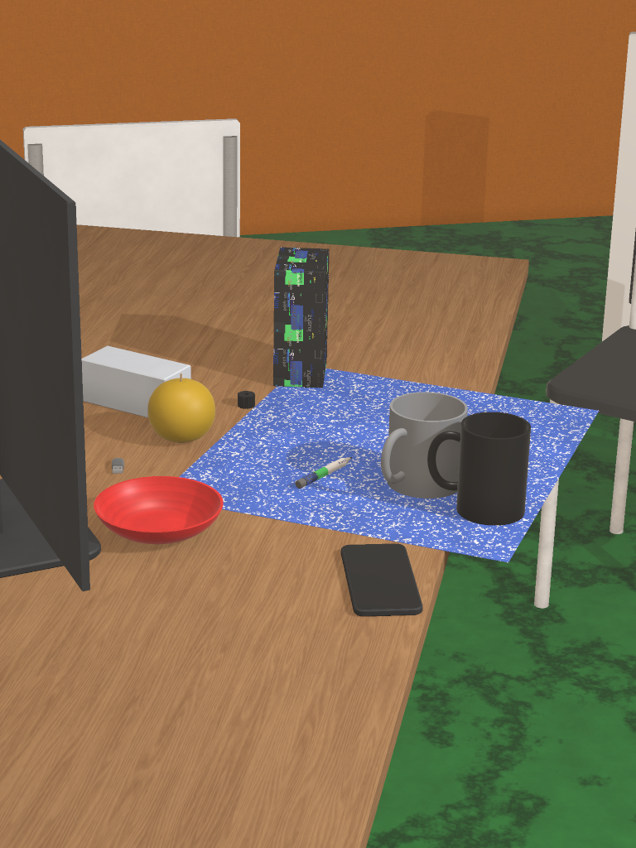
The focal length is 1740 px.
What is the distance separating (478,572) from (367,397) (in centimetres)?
128.4

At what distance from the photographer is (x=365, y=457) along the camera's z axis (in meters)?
2.109

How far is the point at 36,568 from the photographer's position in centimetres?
182.4

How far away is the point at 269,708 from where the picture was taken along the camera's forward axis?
159.2 centimetres

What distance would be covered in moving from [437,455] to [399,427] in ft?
0.178

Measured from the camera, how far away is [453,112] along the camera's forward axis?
5591 millimetres

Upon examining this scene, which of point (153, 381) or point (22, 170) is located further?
point (153, 381)

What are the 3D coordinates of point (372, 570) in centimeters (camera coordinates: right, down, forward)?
(5.7, 15.4, 182.6)

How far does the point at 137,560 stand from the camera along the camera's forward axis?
72.99 inches

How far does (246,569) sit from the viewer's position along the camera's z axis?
1.840m

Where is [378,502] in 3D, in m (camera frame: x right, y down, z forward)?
(0.070, 0.090, 1.995)

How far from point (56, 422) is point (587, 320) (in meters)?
3.442

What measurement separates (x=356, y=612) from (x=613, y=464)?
2.337 meters

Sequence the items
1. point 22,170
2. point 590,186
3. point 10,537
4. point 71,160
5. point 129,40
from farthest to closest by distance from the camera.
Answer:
1. point 590,186
2. point 129,40
3. point 71,160
4. point 10,537
5. point 22,170

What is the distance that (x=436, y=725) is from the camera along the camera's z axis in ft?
9.779

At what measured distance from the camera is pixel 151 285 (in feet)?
8.829

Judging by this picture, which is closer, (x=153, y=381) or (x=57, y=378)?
(x=57, y=378)

